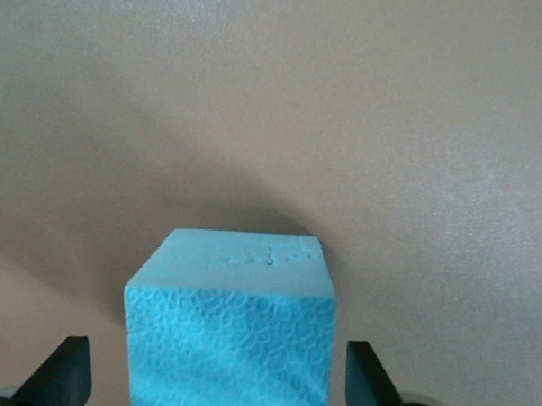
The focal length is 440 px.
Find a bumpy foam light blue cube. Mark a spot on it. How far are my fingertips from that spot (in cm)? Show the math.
Where the fingertips would meet: pixel (219, 363), depth ≈ 16.4 cm
Bumpy foam light blue cube: pixel (232, 310), depth ≈ 11.9 cm
Forward = object depth - fingertip depth = 11.9 - 16.4 = -4.5 cm
Right of the fingertips ≈ 0.6 cm
Down from the fingertips ≈ -3.1 cm
Straight-line distance = sqrt(forward^2 + right^2 + down^2) = sqrt((-4.5)^2 + 0.6^2 + (-3.1)^2) = 5.5 cm
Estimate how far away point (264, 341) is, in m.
0.120
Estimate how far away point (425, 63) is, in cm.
15.9
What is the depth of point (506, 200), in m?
0.168
